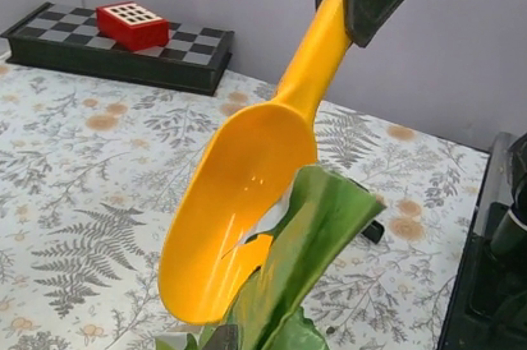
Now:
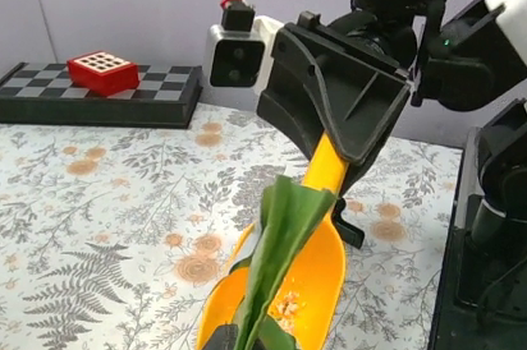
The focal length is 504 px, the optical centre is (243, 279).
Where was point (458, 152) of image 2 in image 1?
[485, 156]
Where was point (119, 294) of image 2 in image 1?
[130, 260]
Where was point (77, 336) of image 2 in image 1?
[84, 299]
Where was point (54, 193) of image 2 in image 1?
[71, 146]
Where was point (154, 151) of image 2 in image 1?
[176, 115]
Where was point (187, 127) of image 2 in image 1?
[213, 94]
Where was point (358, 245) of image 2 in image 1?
[376, 240]
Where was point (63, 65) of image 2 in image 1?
[91, 12]
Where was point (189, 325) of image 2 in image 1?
hidden
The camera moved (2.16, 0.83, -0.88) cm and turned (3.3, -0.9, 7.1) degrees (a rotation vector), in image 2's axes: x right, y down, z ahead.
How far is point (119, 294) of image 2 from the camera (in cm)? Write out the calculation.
In image 1: (130, 260)
Lens distortion: small
Corrected for the turn = (130, 260) rotated by (-3.3, 0.9, -7.1) degrees = (139, 303)
Disparity in x = 139 - 119 = 20 px
Pixels from centre = 139 - 243 = -104 px
Depth = (focal length × move right - pixels from centre × move ahead) / disparity = (504 × 2.16 - (-104) × (-0.88)) / 20 = (1088.64 - 91.52) / 20 = 997.12 / 20 = 49.9 cm
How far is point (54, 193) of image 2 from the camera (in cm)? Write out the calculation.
In image 1: (71, 146)
Lens distortion: small
Corrected for the turn = (71, 146) rotated by (-3.3, 0.9, -7.1) degrees = (69, 198)
Disparity in x = 69 - 54 = 15 px
Pixels from centre = 69 - 243 = -174 px
Depth = (focal length × move right - pixels from centre × move ahead) / disparity = (504 × 2.16 - (-174) × (-0.88)) / 15 = (1088.64 - 153.12) / 15 = 935.52 / 15 = 62.4 cm
